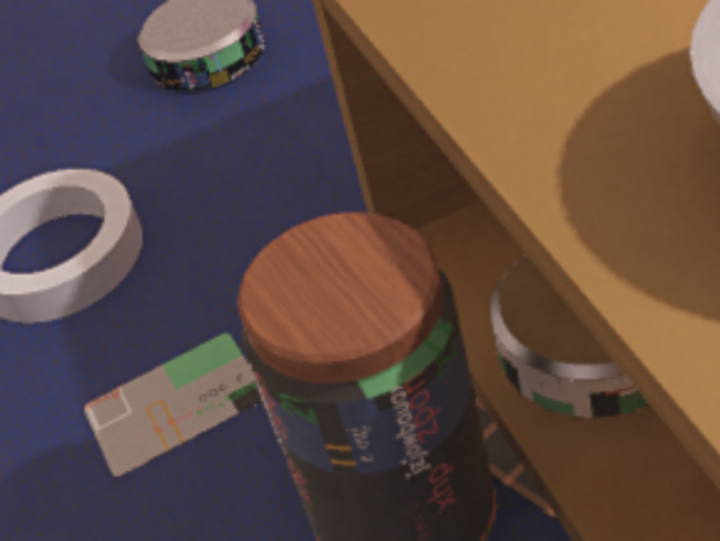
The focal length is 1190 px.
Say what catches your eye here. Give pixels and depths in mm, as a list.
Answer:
- card [173,405]: 613 mm

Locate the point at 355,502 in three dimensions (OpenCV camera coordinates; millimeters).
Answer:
(-3, 89, 471)

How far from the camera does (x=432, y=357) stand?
0.432m

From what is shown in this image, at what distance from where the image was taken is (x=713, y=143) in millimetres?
401

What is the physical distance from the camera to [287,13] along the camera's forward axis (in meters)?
0.855

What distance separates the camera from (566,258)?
378 mm

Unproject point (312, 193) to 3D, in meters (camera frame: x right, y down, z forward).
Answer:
(-0.028, -0.046, 0.710)

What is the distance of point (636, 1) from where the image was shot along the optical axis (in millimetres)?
465

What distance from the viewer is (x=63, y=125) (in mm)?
812

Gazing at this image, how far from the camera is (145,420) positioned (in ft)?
2.000

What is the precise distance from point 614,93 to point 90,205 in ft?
1.298

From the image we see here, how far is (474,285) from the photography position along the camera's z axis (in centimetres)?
61.0
